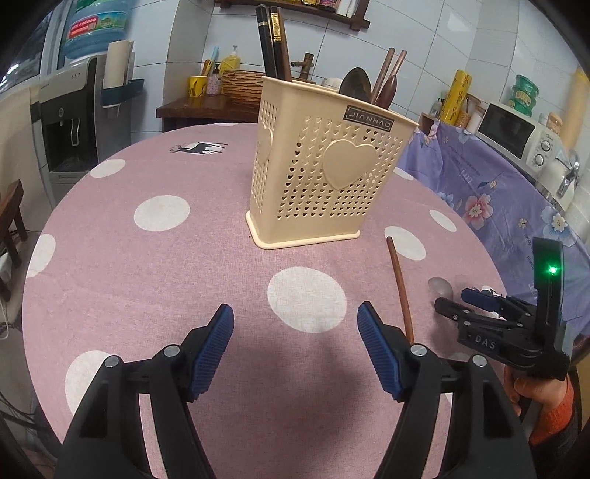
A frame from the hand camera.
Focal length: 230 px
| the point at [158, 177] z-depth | 27.6 centimetres |
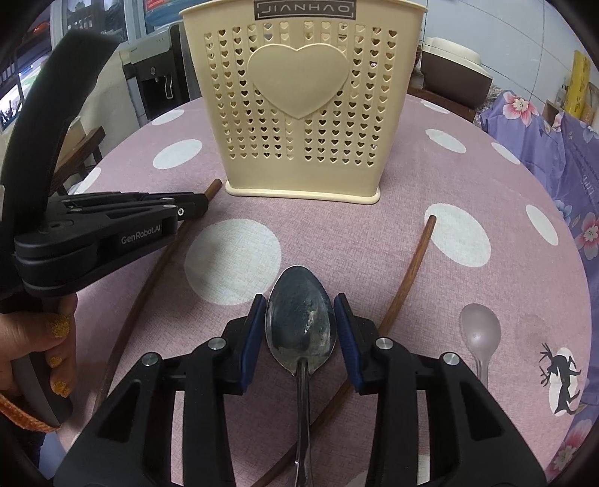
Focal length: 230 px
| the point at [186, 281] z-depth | 14.0 centimetres |
